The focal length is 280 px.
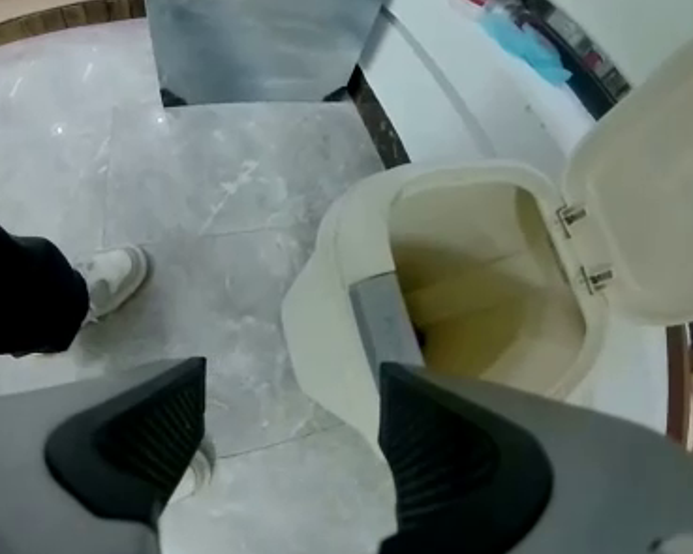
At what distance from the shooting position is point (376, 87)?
2.161 feet

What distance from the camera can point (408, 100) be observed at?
580 mm

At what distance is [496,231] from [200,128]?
656 mm

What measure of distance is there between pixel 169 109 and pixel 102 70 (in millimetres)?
312

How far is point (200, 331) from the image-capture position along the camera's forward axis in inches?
17.53

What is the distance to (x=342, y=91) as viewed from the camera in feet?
2.42

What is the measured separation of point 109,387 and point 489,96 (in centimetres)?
56.7

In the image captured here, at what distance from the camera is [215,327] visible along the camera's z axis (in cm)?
45.7

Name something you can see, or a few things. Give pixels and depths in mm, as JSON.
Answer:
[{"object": "grey pedal", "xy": [384, 325], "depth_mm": 146}, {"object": "shoe", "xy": [111, 278], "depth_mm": 359}]

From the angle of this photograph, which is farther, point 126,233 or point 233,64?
point 233,64

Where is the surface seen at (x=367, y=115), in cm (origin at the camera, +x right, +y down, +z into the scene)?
(7.4, -45.8, 73.5)

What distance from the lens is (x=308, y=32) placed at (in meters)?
0.50

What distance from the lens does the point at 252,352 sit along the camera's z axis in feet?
1.55

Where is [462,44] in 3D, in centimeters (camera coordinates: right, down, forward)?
(23.4, -40.6, 40.5)

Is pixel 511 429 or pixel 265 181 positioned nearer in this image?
pixel 511 429

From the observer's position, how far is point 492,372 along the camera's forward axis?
1.212 feet

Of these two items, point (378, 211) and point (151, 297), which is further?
point (151, 297)

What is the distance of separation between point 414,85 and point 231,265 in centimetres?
55.5
